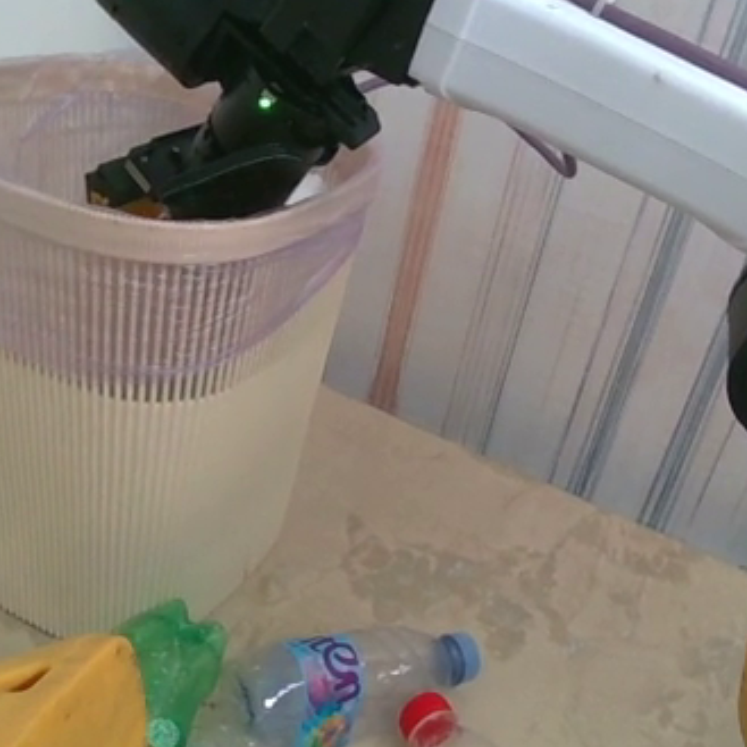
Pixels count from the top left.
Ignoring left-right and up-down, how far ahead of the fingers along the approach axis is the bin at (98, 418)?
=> 31.4 centimeters
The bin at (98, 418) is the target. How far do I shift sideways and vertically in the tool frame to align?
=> Left 16.9 centimeters; down 15.9 centimeters
